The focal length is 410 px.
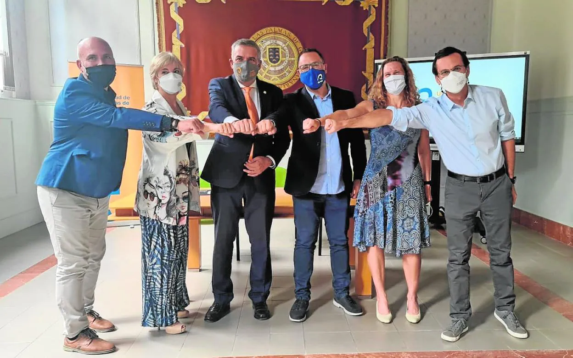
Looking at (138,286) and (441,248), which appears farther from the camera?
(441,248)

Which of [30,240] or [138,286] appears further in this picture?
[30,240]

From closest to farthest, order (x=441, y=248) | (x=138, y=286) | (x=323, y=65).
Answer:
(x=323, y=65)
(x=138, y=286)
(x=441, y=248)

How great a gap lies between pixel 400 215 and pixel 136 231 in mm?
3493

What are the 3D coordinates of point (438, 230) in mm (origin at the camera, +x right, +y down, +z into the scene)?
(1803, 614, 4891)

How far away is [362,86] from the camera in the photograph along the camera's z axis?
5.48 meters

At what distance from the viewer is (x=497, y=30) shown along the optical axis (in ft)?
17.5

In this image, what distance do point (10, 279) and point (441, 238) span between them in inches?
162

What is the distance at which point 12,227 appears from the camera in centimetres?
476

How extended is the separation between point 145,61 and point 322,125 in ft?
13.1

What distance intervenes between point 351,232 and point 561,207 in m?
2.69

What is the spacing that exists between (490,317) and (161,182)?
216 cm

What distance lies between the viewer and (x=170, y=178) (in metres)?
2.23

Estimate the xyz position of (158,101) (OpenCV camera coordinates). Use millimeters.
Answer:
(-701, -425, 2250)

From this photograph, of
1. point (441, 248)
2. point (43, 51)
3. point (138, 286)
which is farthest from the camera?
point (43, 51)

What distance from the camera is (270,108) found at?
250cm

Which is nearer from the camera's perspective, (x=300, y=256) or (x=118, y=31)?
(x=300, y=256)

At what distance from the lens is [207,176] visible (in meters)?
2.43

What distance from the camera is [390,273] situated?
345 centimetres

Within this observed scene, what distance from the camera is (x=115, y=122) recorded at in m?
2.03

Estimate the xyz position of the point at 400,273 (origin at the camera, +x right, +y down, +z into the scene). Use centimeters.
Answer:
(95, 79, 345)

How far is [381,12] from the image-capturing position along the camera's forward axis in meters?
5.37

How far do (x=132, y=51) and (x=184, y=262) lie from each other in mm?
3915
